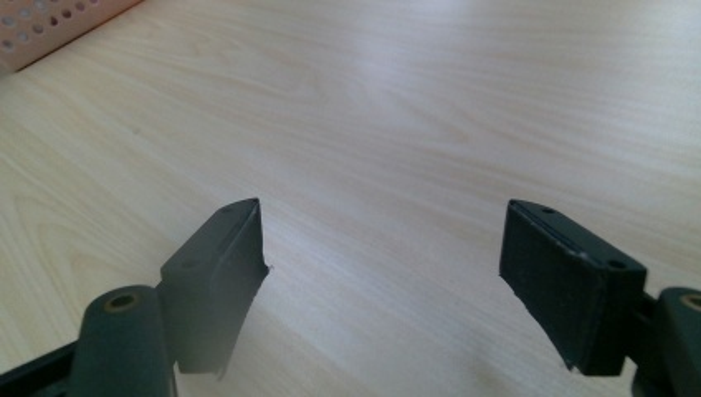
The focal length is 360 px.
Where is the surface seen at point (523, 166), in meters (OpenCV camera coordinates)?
(0.087, -0.016, 0.180)

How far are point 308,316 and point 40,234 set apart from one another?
174 mm

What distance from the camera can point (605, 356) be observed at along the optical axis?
0.228 feet

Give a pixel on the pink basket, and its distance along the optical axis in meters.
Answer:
(50, 25), 0.350 meters

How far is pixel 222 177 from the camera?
211mm

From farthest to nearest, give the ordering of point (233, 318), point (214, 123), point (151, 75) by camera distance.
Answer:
1. point (151, 75)
2. point (214, 123)
3. point (233, 318)

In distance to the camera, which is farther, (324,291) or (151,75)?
(151,75)

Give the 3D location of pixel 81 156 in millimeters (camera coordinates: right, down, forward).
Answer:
(-185, -29, 246)

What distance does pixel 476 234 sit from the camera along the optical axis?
16.2 cm

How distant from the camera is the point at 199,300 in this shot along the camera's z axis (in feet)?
0.219

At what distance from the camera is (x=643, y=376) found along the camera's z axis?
0.064 metres

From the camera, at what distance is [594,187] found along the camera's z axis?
16.6 centimetres

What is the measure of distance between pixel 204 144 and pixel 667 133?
25.8cm

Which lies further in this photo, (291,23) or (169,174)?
(291,23)

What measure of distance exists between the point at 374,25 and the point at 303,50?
0.199ft

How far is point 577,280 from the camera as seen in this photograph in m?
0.071

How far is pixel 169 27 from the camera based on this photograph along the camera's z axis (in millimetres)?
350
